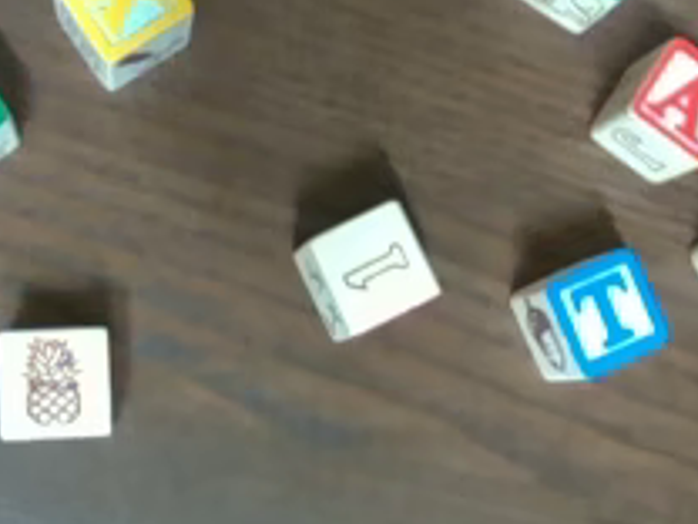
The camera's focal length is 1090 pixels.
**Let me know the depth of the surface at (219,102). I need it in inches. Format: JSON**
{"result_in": 13.4}

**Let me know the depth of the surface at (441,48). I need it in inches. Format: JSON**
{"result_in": 14.1}

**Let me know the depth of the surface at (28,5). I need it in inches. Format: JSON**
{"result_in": 13.1}

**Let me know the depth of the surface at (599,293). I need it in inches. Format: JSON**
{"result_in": 12.8}

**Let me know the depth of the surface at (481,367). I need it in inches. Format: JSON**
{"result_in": 13.7}

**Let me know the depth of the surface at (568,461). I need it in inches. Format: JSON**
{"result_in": 13.8}

